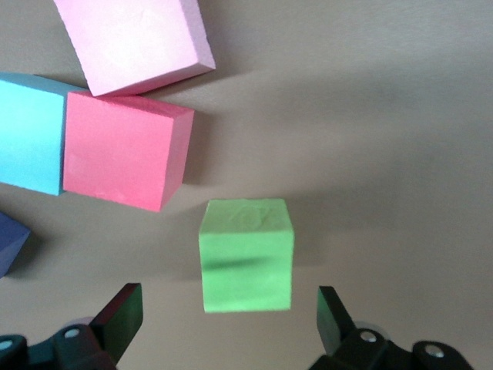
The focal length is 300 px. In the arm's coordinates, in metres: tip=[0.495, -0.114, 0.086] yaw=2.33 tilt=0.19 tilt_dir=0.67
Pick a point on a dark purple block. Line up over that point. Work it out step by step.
Dark purple block: at (14, 234)
Going straight down, the gripper lands at: (233, 270)
Gap right in the image ~ -0.183 m
Gap up in the image ~ 0.006 m
Image right, in the arm's axes = (cos(yaw), sin(yaw)) = (cos(2.33), sin(2.33)) = (-0.688, 0.725)
Image up, in the arm's axes = (-sin(yaw), cos(yaw)) = (-0.725, -0.688)
Move = gap right * image right + gap up * image up = -0.183 * (-0.688, 0.725) + 0.006 * (-0.725, -0.688) = (0.122, -0.137) m
New position = tip + move = (0.495, -0.114) + (0.122, -0.137) = (0.617, -0.251) m
Length of the move = sqrt(0.122**2 + (-0.137)**2) = 0.183 m
Lined up before moving (within 0.02 m)? 0.183 >= 0.02, so no
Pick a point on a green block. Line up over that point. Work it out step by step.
Green block: at (247, 234)
Going straight down, the gripper lands at: (233, 270)
Gap right in the image ~ 0.009 m
Gap up in the image ~ 0.026 m
Image right, in the arm's axes = (cos(yaw), sin(yaw)) = (cos(2.33), sin(2.33)) = (-0.688, 0.725)
Image up, in the arm's axes = (-sin(yaw), cos(yaw)) = (-0.725, -0.688)
Move = gap right * image right + gap up * image up = 0.009 * (-0.688, 0.725) + 0.026 * (-0.725, -0.688) = (-0.025, -0.011) m
New position = tip + move = (0.495, -0.114) + (-0.025, -0.011) = (0.470, -0.125) m
Length of the move = sqrt((-0.025)**2 + (-0.011)**2) = 0.027 m
Lined up before moving (within 0.02 m)? 0.027 >= 0.02, so no
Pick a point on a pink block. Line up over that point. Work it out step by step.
Pink block: at (127, 142)
Going straight down, the gripper lands at: (233, 270)
Gap right in the image ~ -0.059 m
Gap up in the image ~ 0.085 m
Image right, in the arm's axes = (cos(yaw), sin(yaw)) = (cos(2.33), sin(2.33)) = (-0.688, 0.725)
Image up, in the arm's axes = (-sin(yaw), cos(yaw)) = (-0.725, -0.688)
Move = gap right * image right + gap up * image up = -0.059 * (-0.688, 0.725) + 0.085 * (-0.725, -0.688) = (-0.021, -0.101) m
New position = tip + move = (0.495, -0.114) + (-0.021, -0.101) = (0.474, -0.215) m
Length of the move = sqrt((-0.021)**2 + (-0.101)**2) = 0.103 m
Lined up before moving (within 0.02 m)? 0.103 >= 0.02, so no
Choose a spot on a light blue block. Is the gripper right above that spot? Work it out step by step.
Light blue block: at (33, 100)
Going straight down, the gripper lands at: (233, 270)
Gap right in the image ~ -0.108 m
Gap up in the image ~ 0.110 m
Image right, in the arm's axes = (cos(yaw), sin(yaw)) = (cos(2.33), sin(2.33)) = (-0.688, 0.725)
Image up, in the arm's axes = (-sin(yaw), cos(yaw)) = (-0.725, -0.688)
Move = gap right * image right + gap up * image up = -0.108 * (-0.688, 0.725) + 0.110 * (-0.725, -0.688) = (-0.005, -0.154) m
New position = tip + move = (0.495, -0.114) + (-0.005, -0.154) = (0.490, -0.268) m
Length of the move = sqrt((-0.005)**2 + (-0.154)**2) = 0.154 m
Lined up (within 0.02 m)? 0.154 >= 0.02, so no
